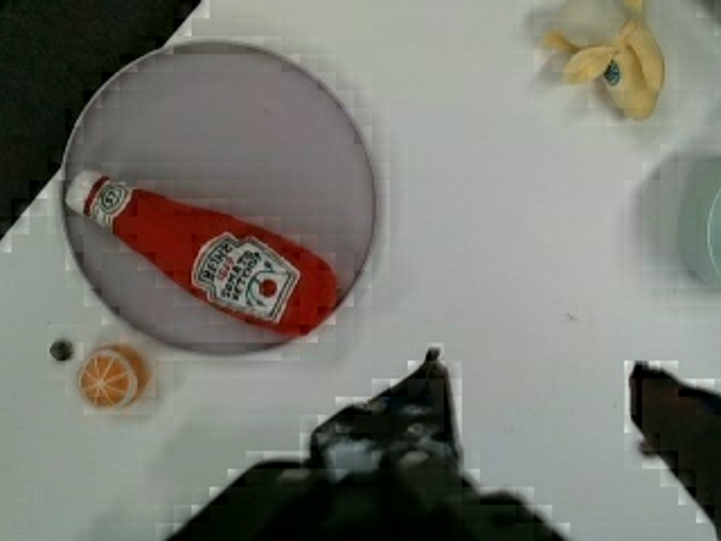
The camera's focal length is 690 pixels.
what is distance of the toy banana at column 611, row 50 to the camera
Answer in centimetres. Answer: The toy banana at column 611, row 50 sits about 53.5 cm away.
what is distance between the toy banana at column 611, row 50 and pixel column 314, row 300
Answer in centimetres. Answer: I'd say 30.4 cm.
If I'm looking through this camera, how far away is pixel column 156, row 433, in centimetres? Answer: About 58.7 cm.
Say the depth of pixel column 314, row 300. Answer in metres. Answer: Roughly 0.524 m.
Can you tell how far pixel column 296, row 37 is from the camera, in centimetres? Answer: Around 58.2 cm.
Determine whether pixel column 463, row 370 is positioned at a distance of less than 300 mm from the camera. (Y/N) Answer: N
